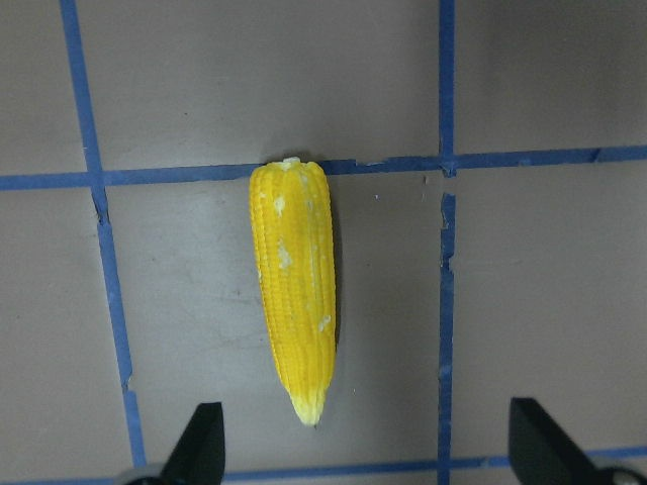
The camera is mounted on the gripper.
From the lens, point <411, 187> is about 31.0cm away.
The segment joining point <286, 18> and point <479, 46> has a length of 12.0cm.
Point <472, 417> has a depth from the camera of 35.4cm.
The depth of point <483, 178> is 31.0cm.
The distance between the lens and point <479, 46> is 29.1cm.
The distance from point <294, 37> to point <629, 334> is 31.4cm.
